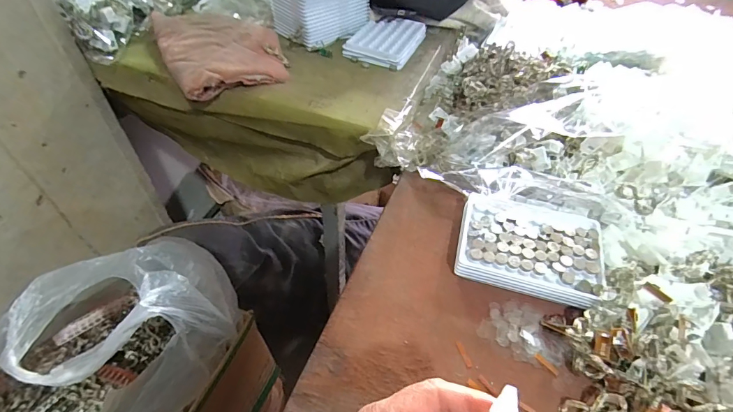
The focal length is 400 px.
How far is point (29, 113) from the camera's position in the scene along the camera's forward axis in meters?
0.495

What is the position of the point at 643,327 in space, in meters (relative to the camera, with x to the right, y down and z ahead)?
(0.234, 0.102, 0.334)

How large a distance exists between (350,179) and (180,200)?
72.2 cm

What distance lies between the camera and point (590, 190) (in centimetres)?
43.0

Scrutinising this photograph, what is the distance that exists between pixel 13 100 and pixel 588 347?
2.184 ft

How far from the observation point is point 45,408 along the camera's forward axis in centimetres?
52.0

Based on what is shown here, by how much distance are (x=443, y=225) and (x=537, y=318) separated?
5.05 inches

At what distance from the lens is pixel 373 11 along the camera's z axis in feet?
2.079

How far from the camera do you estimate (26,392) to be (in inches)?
21.22

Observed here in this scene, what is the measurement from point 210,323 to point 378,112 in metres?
0.310

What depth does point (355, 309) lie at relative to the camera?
35.4cm

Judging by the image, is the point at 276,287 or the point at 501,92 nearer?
the point at 501,92

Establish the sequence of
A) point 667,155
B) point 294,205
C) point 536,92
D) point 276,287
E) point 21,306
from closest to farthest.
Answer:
1. point 21,306
2. point 667,155
3. point 536,92
4. point 276,287
5. point 294,205

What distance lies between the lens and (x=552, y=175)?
1.454ft

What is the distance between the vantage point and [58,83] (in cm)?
52.0

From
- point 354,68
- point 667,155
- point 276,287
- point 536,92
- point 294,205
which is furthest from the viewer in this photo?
point 294,205

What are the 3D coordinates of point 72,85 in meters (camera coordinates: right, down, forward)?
(-0.401, -0.164, 0.539)

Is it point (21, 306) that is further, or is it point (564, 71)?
point (564, 71)

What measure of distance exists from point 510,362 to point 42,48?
2.094 ft

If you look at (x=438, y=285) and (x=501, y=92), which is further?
(x=501, y=92)

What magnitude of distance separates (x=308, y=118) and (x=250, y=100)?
0.303ft

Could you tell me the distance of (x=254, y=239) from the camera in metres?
0.817

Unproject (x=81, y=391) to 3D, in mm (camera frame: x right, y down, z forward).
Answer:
(-396, 257, 549)
